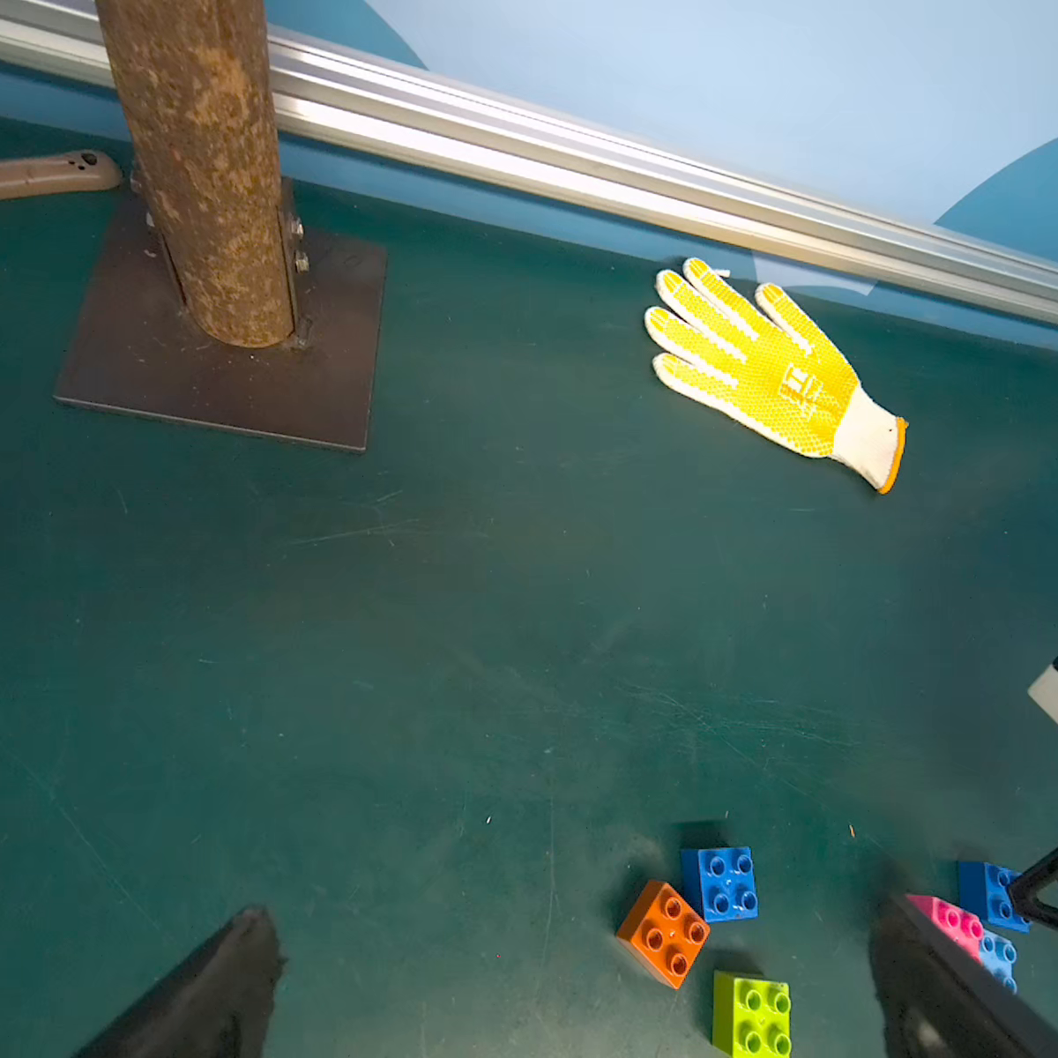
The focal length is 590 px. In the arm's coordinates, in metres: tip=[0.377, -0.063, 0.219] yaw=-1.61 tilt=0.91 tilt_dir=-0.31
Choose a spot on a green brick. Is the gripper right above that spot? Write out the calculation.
Green brick: at (753, 1004)
Spot straight below the gripper: (431, 848)
Error right in the picture ≈ 0.155 m
Error up in the picture ≈ -0.065 m
Picture right, in the arm's axes = (cos(yaw), sin(yaw)) = (cos(-1.61), sin(-1.61)) = (-0.039, -0.999)
Picture up, in the arm's axes = (-sin(yaw), cos(yaw)) = (0.999, -0.039)
Move = error right * picture right + error up * picture up = 0.155 * (-0.039, -0.999) + (-0.065) * (0.999, -0.039) = (-0.071, -0.152) m
New position = tip + move = (0.377, -0.063) + (-0.071, -0.152) = (0.306, -0.215) m
Length of the move = sqrt((-0.071)^2 + (-0.152)^2) = 0.168 m
Lined up (within 0.02 m)? 0.168 >= 0.02, so no
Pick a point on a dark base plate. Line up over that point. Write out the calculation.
Dark base plate: at (147, 365)
Spot straight below the gripper: (431, 848)
Error right in the picture ≈ -0.165 m
Error up in the picture ≈ 0.215 m
Picture right, in the arm's axes = (cos(yaw), sin(yaw)) = (cos(-1.61), sin(-1.61)) = (-0.039, -0.999)
Picture up, in the arm's axes = (-sin(yaw), cos(yaw)) = (0.999, -0.039)
Move = error right * picture right + error up * picture up = -0.165 * (-0.039, -0.999) + 0.215 * (0.999, -0.039) = (0.221, 0.156) m
New position = tip + move = (0.377, -0.063) + (0.221, 0.156) = (0.598, 0.093) m
Length of the move = sqrt(0.221^2 + 0.156^2) = 0.271 m
Lined up before moving (within 0.02 m)? 0.271 >= 0.02, so no
